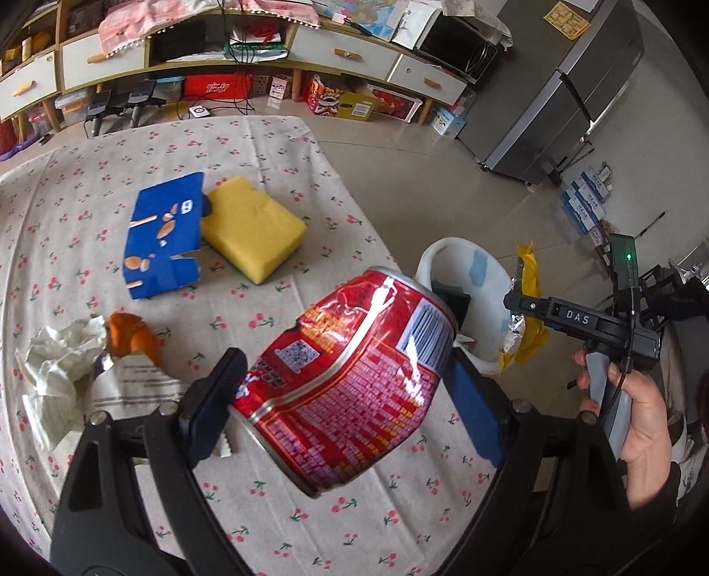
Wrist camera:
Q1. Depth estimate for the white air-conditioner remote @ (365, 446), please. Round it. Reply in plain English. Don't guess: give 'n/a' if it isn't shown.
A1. n/a

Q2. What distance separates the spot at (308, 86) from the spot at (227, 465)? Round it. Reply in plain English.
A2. Straight line: 128 cm.

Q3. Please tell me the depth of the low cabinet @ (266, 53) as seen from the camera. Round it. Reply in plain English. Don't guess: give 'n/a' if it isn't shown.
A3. That's 71 cm.

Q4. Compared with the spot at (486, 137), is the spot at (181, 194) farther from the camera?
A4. no

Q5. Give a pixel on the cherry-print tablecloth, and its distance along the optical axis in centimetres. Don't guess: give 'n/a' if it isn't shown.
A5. (266, 146), 29 cm

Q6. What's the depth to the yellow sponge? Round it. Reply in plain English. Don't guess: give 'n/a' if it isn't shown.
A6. The depth is 20 cm.

